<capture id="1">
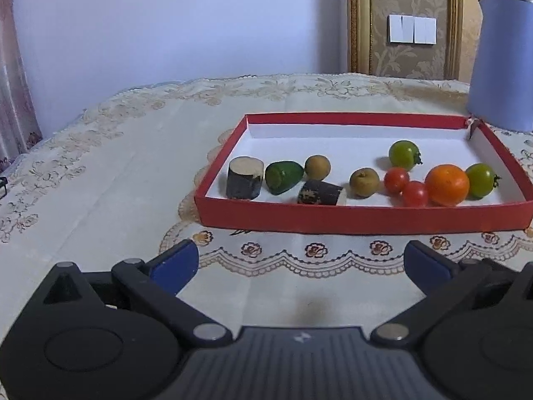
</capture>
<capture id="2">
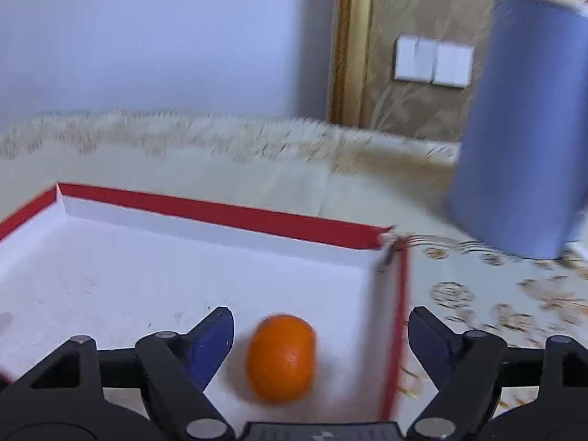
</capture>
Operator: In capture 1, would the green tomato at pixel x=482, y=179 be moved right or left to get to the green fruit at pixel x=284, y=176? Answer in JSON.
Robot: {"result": "left"}
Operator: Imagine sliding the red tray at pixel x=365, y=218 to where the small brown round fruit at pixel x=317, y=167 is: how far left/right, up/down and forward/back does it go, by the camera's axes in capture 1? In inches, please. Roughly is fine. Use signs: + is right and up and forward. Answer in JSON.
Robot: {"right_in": -1, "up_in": 2, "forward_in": 3}
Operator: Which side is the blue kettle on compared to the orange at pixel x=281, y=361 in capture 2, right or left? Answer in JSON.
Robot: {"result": "right"}
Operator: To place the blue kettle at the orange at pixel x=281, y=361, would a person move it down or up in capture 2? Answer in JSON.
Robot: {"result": "down"}
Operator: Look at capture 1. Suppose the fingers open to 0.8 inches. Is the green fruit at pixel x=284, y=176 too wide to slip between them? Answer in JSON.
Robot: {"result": true}
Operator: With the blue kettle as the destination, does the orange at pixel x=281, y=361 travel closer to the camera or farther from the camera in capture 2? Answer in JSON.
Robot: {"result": "farther"}
